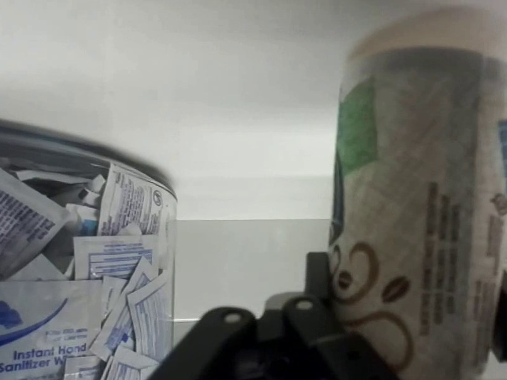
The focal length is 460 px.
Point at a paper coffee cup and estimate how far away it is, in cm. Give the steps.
Location: (430, 124)
Endpoints: (333, 209), (506, 223)
Apparent size = √((506 − 333)² + (223 − 209)²) = 174 px
True size ≈ 4.8 cm
Depth = focal length × true size / apparent size = 460 × 4.8 / 174 = 12.7 cm
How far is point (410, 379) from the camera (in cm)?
12.4
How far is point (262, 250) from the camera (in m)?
0.467
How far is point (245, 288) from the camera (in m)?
0.466
